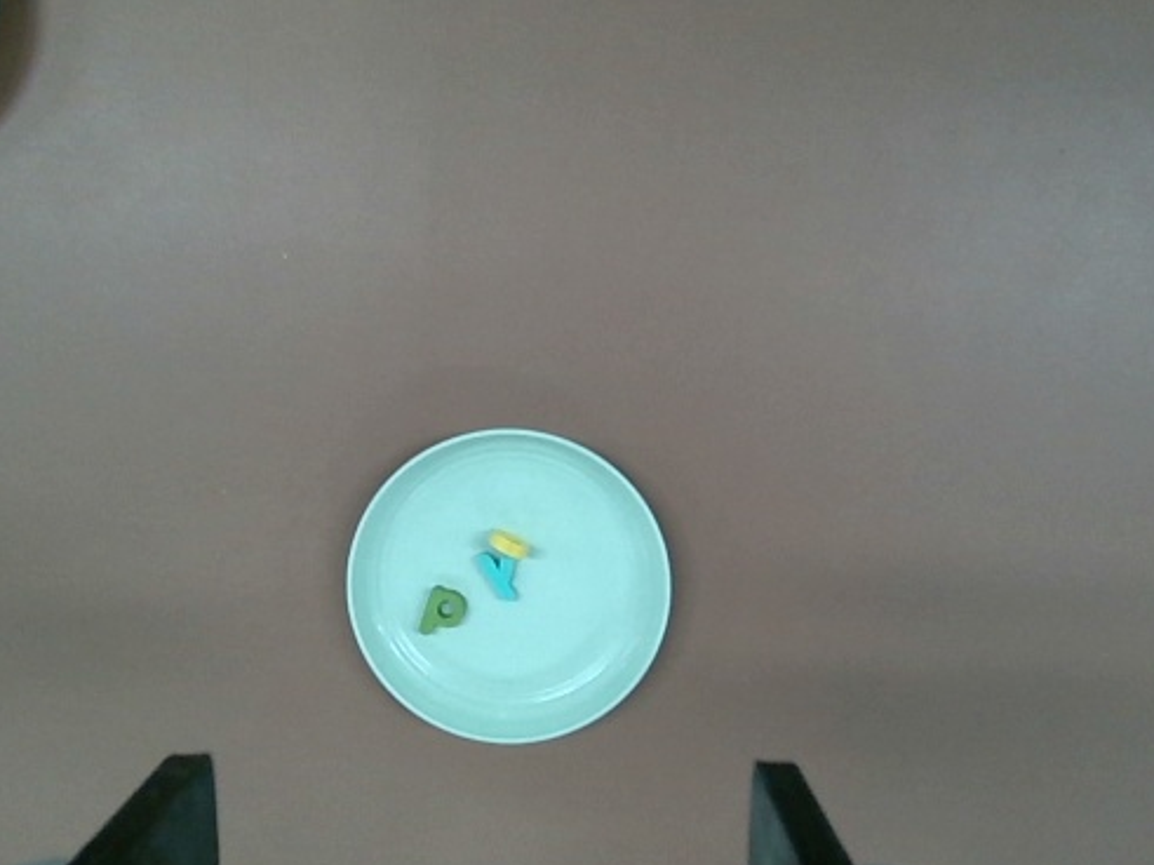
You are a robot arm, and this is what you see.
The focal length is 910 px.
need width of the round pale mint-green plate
Around 19.8 centimeters
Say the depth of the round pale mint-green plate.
Around 58.3 centimeters
